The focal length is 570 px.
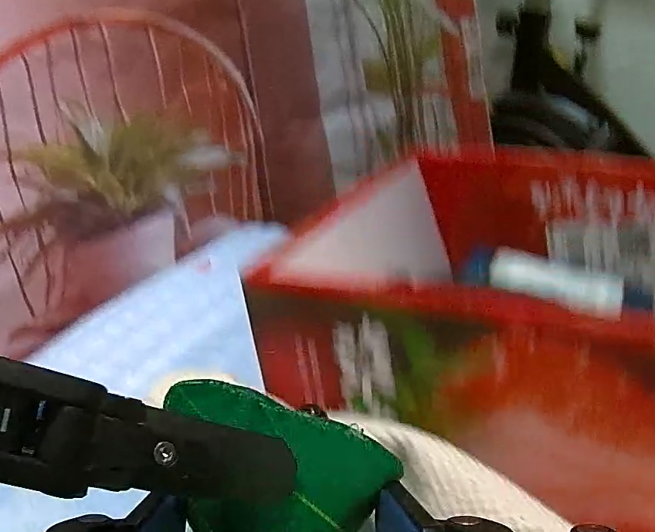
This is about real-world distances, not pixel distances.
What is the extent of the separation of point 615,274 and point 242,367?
0.945 feet

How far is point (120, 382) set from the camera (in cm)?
43.0

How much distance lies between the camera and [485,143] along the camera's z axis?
1.052 metres

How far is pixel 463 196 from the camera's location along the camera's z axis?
42.5 cm

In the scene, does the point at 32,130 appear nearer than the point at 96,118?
Yes

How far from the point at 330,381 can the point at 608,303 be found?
0.638ft

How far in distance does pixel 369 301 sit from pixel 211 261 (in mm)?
438

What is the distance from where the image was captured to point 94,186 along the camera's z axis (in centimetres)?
60.7

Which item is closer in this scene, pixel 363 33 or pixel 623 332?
pixel 623 332

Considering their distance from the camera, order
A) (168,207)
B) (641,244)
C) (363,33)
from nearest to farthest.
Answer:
(641,244) < (168,207) < (363,33)

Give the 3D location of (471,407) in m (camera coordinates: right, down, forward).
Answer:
(0.059, 0.056, 0.224)

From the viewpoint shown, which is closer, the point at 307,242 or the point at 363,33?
the point at 307,242

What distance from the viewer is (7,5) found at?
0.493 metres

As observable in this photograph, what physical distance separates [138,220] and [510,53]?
818 millimetres

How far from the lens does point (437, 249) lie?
43.7 centimetres

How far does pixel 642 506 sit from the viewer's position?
0.197 m

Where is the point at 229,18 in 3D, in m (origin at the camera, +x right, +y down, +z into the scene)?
(-0.116, -0.315, 0.674)

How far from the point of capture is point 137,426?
3.61 inches

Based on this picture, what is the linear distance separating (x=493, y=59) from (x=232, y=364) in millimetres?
947

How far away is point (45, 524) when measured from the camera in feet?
0.956

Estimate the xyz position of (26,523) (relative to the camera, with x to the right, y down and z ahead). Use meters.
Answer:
(-0.185, 0.153, 0.293)

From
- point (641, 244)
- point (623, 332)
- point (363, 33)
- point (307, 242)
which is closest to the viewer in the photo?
point (623, 332)

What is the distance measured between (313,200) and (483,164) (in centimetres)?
44.2
